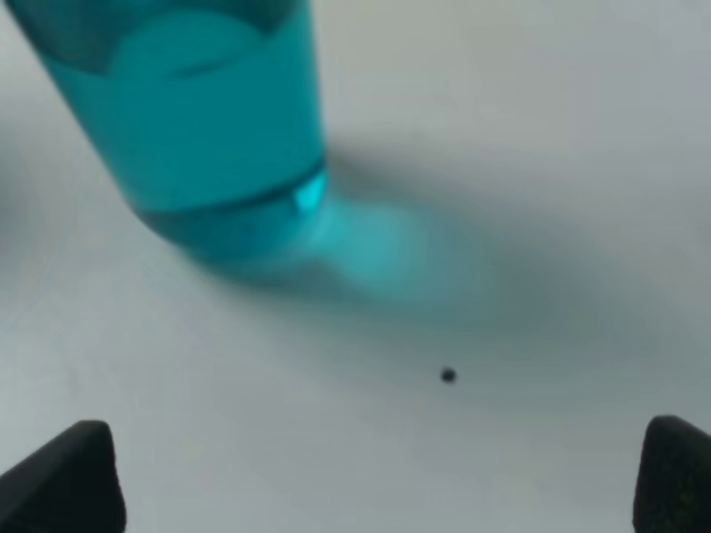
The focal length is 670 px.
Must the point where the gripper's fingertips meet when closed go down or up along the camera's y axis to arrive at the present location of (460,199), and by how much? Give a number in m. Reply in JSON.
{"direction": "up", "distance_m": 0.053}

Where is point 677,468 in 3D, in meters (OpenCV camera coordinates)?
(0.049, 0.031, 0.104)

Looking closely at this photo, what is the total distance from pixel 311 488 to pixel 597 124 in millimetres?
162

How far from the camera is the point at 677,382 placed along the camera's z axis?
0.199m

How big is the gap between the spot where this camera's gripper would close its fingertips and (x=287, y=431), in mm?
75

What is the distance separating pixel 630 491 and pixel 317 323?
9.9cm

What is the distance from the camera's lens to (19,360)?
19.9 centimetres

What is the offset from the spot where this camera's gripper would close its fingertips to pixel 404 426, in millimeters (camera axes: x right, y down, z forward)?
(11, 15, 71)

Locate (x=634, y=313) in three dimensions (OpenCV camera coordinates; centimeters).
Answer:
(8.5, 1.4, 21.0)

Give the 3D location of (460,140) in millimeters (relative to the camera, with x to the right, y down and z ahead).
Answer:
(37, -46, 242)

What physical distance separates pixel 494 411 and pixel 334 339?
5.1 cm

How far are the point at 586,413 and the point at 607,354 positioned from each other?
0.80 inches

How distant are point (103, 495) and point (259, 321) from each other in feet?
0.324

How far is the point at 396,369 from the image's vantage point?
0.655ft

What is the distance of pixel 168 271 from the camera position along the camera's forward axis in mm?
215

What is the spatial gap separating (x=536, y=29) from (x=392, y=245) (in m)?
0.116

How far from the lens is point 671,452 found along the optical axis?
0.106 meters

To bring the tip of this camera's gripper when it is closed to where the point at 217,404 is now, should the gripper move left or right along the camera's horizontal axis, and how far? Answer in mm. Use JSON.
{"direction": "left", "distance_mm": 43}

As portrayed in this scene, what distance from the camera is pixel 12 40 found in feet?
0.858

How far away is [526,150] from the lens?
24.1cm

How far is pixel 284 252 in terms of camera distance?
8.60 inches

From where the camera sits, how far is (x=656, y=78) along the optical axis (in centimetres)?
25.9
